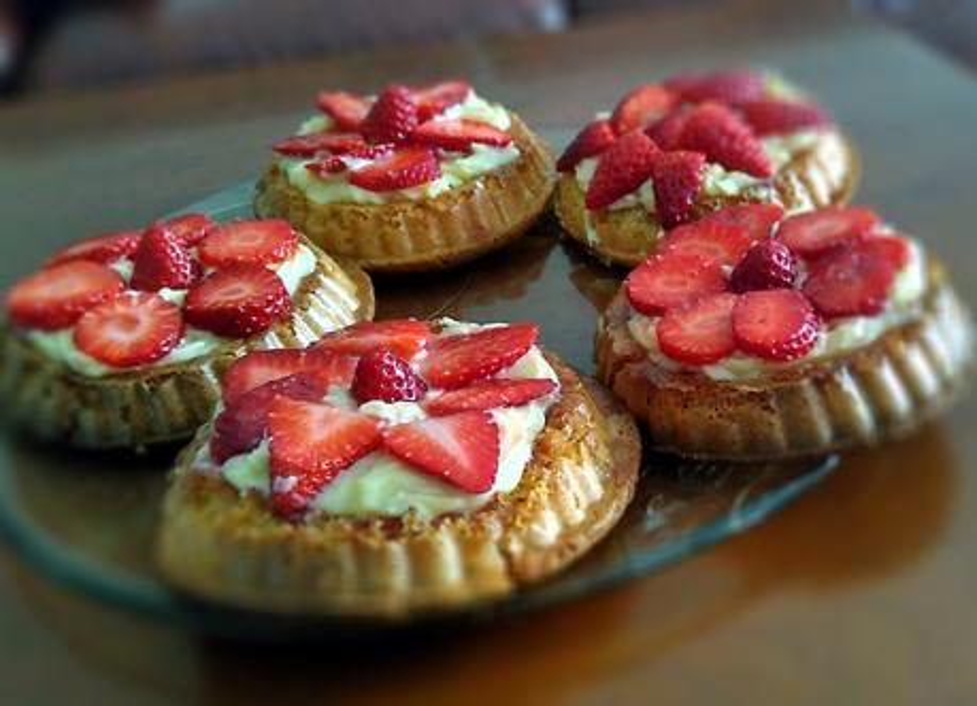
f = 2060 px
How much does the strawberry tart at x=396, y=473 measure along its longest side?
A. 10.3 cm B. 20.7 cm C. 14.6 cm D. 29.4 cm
A
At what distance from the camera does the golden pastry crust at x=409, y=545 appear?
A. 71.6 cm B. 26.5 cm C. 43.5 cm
C
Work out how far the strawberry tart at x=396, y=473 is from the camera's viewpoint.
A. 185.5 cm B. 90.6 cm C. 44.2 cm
C
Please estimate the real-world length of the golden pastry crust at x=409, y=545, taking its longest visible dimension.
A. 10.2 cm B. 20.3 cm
A
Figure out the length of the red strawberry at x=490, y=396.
2.9 cm
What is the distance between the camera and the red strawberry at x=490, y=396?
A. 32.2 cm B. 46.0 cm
B
